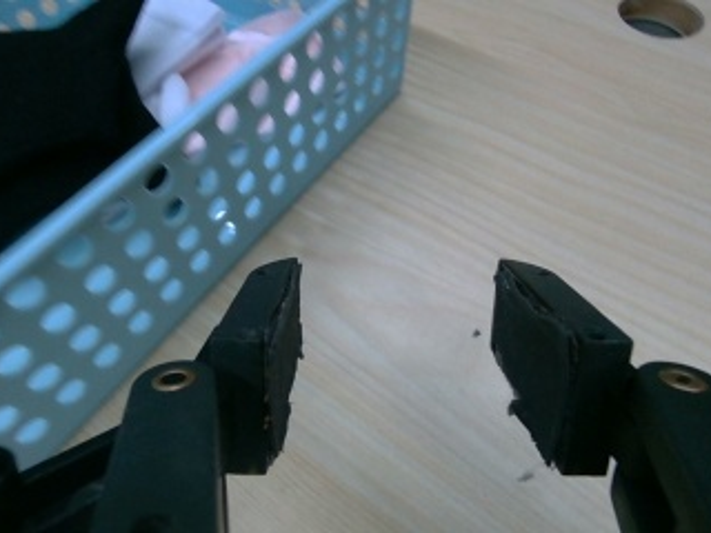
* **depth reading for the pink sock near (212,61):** 24.8 cm
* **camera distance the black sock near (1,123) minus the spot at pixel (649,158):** -3.7 cm
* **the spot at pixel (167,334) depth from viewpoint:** 18.5 cm
